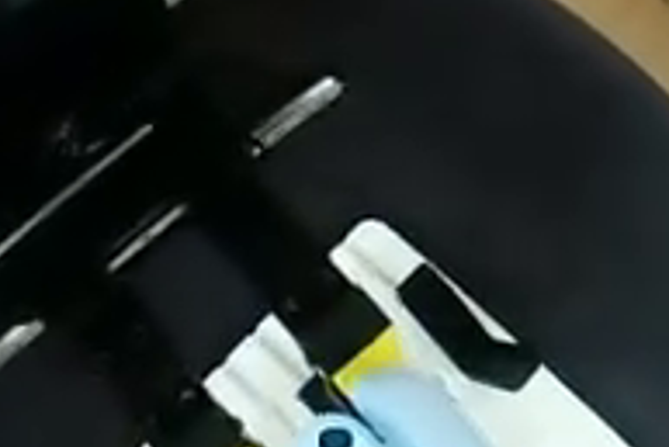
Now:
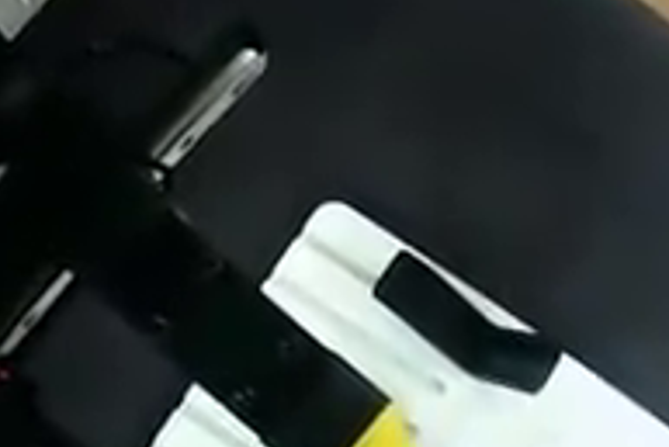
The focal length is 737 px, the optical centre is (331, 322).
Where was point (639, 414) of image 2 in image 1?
[604, 429]
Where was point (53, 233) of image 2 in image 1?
[176, 177]
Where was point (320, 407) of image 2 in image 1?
[343, 311]
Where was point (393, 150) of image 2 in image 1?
[430, 184]
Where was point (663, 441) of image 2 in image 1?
out of view
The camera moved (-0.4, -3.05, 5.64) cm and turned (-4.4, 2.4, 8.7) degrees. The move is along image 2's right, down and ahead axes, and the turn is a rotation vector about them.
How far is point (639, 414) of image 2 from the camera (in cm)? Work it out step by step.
Match in image 1: (604, 429)
Lens distortion: too large to triangulate
Depth by eye: about 27.8 cm
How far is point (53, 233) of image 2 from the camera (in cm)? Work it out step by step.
Match in image 1: (176, 177)
Lens distortion: too large to triangulate
Depth by eye: about 12.1 cm
